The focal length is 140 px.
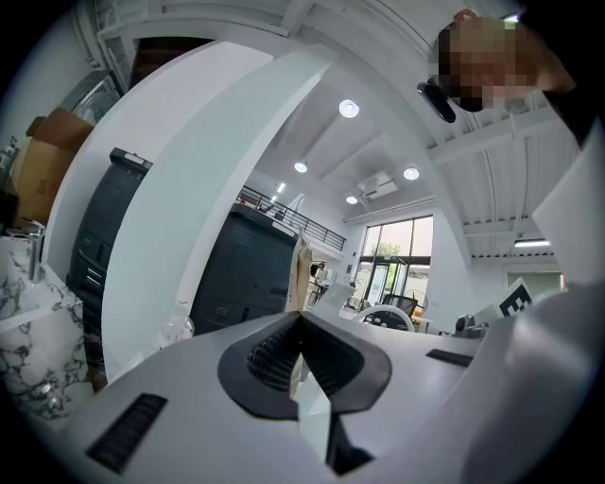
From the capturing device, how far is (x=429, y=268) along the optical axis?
3.64m

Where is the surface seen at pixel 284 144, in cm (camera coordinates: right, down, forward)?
(-59.4, -392.5, 500.5)

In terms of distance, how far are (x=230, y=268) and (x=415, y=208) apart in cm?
642.0

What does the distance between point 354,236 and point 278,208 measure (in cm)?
404.5

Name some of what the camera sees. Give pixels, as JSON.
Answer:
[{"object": "packet", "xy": [300, 273]}]

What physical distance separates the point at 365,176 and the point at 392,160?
4.072ft

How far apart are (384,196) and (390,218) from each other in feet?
3.48

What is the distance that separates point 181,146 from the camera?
257 mm

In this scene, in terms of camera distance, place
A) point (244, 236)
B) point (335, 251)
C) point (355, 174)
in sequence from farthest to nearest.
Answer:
1. point (335, 251)
2. point (355, 174)
3. point (244, 236)

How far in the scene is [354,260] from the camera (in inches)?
256.18

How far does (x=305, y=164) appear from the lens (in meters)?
5.54

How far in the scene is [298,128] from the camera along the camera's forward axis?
13.902ft

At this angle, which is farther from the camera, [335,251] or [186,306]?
[335,251]

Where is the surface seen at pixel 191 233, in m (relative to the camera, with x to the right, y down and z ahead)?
(-0.239, -0.019, 0.273)

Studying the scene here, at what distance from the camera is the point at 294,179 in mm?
6107

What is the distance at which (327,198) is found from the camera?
6735mm

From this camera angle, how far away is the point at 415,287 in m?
3.96

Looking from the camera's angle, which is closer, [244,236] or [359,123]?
[244,236]
